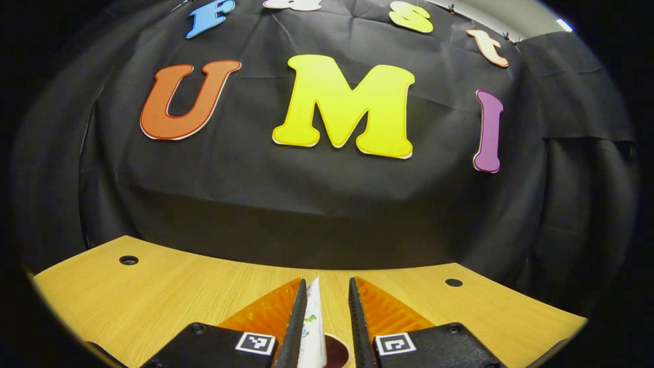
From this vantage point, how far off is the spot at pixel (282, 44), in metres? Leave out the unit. 0.483
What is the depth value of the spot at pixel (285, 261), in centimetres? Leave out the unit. 47.6
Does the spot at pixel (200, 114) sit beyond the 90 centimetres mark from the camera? No
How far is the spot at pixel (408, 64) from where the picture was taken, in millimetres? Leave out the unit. 503
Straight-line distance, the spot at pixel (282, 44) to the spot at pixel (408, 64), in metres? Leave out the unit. 0.373
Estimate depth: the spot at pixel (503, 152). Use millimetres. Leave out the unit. 509
